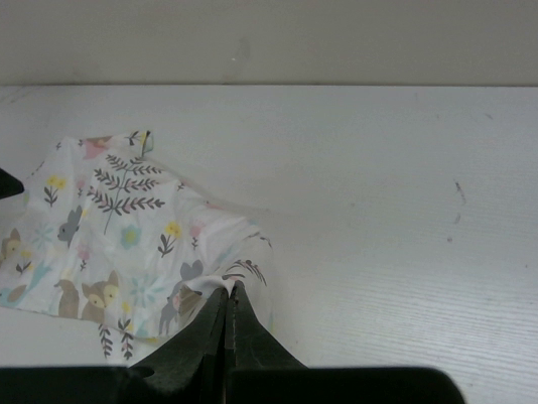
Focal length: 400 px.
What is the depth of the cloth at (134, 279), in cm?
43.3
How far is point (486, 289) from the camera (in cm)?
33.1
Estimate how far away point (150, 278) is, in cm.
42.6
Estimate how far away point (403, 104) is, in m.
0.414
